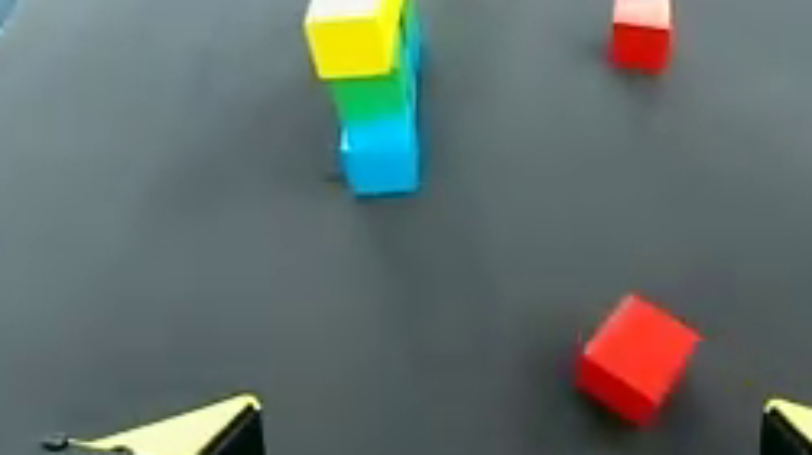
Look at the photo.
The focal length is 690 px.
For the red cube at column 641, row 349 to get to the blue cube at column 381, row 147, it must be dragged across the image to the left.
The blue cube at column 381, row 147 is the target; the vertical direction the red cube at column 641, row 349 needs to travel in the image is up.
